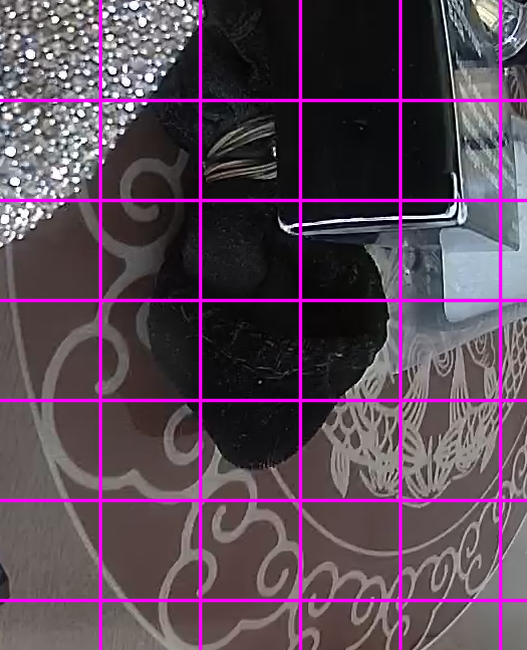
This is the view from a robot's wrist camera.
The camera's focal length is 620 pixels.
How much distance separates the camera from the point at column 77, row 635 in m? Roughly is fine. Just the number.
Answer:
0.13
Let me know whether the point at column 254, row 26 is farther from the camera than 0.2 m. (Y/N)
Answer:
N
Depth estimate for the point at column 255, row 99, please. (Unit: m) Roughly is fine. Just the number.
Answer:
0.12
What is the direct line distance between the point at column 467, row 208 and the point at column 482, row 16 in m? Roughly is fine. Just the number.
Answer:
0.10
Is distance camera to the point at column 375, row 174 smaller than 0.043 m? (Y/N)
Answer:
N
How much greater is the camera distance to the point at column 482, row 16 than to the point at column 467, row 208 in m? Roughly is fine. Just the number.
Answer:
0.06
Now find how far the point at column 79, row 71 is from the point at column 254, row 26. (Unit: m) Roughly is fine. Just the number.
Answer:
0.05
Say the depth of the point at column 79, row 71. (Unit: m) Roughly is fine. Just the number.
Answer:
0.07
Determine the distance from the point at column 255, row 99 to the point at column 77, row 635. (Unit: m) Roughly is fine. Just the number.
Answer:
0.12
